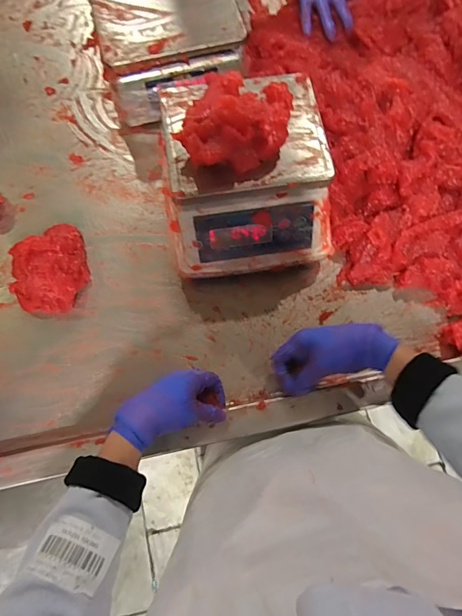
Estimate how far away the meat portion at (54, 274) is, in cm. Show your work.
Endpoints: (54, 225), (54, 315)
Real size ≈ 13.4 cm
Apparent size = 315 - 225 = 90 px
Focal length ≈ 390 px
Distance = focal length · real size / apparent size = 390 · 13.4 / 90 = 58.1 cm
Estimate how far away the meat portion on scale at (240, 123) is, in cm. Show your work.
Endpoints: (172, 135), (288, 135)
Real size ≈ 13.8 cm
Apparent size = 288 - 172 = 116 px
Distance = focal length · real size / apparent size = 390 · 13.8 / 116 = 46.4 cm
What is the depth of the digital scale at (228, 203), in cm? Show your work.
Endpoints: (247, 78), (246, 273)
Real size ≈ 27.6 cm
Apparent size = √((247 - 246)² + (273 - 78)²) = 195 px
Distance = focal length · real size / apparent size = 390 · 27.6 / 195 = 55.2 cm
